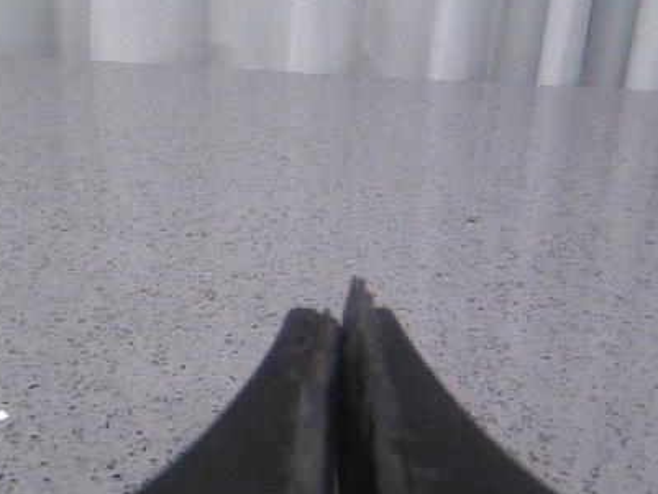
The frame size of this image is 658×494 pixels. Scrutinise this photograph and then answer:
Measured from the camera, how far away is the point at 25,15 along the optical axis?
71.7cm

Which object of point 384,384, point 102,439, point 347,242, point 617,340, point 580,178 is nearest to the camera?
point 384,384

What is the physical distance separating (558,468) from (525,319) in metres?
0.090

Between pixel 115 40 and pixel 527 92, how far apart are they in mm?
368

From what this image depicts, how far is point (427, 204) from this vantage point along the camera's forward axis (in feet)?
1.444

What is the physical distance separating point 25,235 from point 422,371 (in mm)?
325

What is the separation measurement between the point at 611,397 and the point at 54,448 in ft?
0.600

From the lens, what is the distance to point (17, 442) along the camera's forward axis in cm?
25.0

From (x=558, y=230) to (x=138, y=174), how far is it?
0.235 m

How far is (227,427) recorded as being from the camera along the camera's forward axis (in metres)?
0.081

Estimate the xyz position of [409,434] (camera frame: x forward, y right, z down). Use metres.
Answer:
(0.079, 0.008, 0.018)

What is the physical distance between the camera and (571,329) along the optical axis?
326mm

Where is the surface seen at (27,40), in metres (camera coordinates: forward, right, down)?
(0.726, -0.274, -0.188)

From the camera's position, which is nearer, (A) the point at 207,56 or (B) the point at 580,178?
(B) the point at 580,178

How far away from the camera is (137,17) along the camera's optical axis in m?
0.702

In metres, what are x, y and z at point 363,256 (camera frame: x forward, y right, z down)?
(0.375, 0.016, 0.005)

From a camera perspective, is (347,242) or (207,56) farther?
(207,56)

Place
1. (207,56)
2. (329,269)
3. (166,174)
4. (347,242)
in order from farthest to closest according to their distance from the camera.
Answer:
(207,56)
(166,174)
(347,242)
(329,269)

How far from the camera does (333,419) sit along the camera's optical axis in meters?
0.097

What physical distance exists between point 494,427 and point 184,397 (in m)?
0.102

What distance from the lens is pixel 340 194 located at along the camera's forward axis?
1.471ft

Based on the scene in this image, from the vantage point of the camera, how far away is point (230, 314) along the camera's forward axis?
32.3 cm
